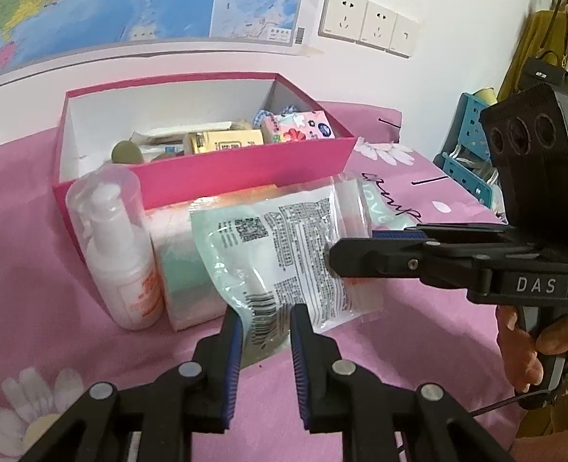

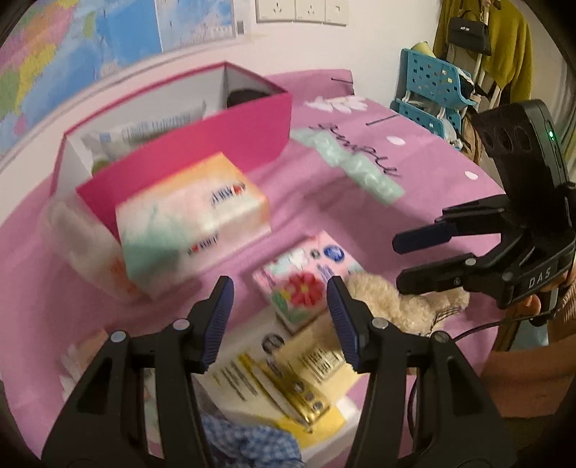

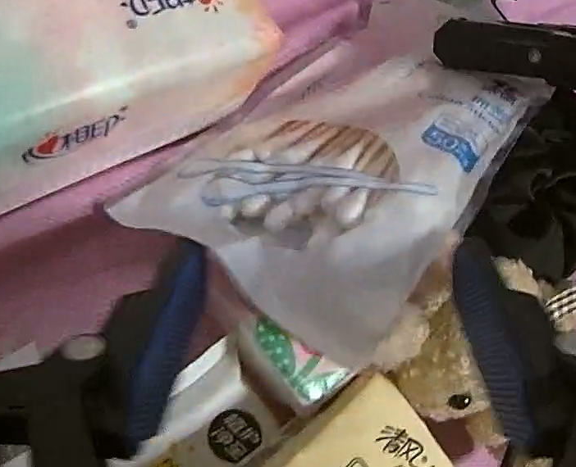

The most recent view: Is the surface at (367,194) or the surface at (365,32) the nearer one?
surface at (367,194)

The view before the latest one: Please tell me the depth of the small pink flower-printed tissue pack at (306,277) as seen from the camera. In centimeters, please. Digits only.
15.9

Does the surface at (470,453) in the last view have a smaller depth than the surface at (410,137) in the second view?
yes

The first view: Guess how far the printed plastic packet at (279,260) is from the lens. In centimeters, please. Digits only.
11.7

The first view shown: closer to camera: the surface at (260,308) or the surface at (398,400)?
surface at (398,400)

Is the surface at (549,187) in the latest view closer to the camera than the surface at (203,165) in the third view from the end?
yes

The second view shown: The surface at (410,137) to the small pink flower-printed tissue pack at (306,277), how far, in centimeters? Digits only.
33.6

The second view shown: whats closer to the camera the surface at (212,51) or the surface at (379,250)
surface at (379,250)

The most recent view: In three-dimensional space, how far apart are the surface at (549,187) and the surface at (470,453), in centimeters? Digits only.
10.9

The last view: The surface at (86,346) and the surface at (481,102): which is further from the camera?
surface at (481,102)

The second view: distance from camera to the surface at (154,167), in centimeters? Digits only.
17.2

